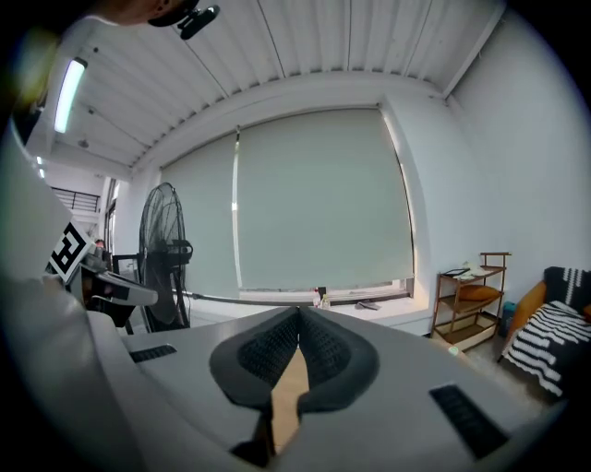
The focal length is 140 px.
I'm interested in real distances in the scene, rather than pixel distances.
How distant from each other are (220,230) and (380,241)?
1.75 m

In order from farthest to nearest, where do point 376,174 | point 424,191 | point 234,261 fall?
1. point 234,261
2. point 376,174
3. point 424,191

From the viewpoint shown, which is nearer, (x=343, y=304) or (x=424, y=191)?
(x=424, y=191)

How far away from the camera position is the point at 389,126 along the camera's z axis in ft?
4.01

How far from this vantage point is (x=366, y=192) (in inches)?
50.23

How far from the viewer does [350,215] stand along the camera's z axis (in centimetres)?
129.4

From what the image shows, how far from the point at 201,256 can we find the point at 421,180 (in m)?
2.54

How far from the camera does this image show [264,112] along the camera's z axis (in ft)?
4.65

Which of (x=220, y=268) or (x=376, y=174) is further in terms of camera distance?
(x=220, y=268)

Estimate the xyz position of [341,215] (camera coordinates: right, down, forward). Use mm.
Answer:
(423, -204, 1309)

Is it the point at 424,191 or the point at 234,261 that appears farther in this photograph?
the point at 234,261

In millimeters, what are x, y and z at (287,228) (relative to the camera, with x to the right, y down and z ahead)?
(-97, -81, 1391)

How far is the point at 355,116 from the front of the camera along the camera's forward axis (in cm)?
132.1

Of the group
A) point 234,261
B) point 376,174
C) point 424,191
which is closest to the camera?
point 424,191

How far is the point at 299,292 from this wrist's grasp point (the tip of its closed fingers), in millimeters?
1721

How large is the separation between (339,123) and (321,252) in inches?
59.02

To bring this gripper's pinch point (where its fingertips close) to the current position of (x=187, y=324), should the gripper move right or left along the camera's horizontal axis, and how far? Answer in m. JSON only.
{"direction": "left", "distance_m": 0.709}

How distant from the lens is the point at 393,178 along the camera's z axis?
48.42 inches

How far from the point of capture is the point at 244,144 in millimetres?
1542

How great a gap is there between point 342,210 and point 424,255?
89.9 centimetres

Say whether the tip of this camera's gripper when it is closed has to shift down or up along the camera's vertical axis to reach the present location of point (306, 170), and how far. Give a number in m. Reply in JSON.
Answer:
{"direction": "up", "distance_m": 0.750}

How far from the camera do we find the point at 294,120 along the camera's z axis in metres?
1.44

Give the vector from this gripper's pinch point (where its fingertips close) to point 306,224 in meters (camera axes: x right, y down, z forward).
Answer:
(0.092, -0.169, 1.255)

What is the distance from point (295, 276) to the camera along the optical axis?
1.36 metres

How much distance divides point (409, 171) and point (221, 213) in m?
2.11

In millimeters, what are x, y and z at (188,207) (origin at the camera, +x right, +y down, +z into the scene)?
(-1534, -403, 1671)

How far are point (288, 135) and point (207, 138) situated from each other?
130.0 cm
